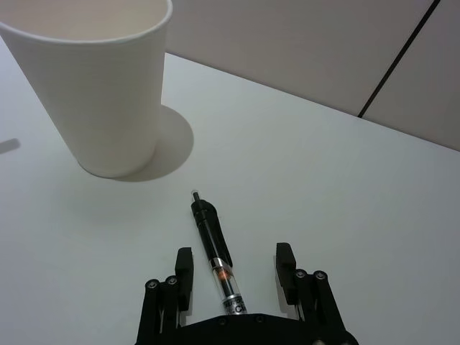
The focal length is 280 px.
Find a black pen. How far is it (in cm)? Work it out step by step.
Position in the image: (205, 213)
Endpoints: (207, 256), (227, 249)
Span in pixels = sqrt((227 - 207)^2 + (256 - 249)^2) = 21 px
Actual span: about 1.3 cm
Distance = focal length * actual span / span in pixels = 280 * 1.3 / 21 = 17.3 cm
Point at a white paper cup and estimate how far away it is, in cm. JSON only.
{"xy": [90, 55], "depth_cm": 12.6}
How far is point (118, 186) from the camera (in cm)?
20.8
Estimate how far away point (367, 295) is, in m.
0.188
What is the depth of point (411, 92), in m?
0.270
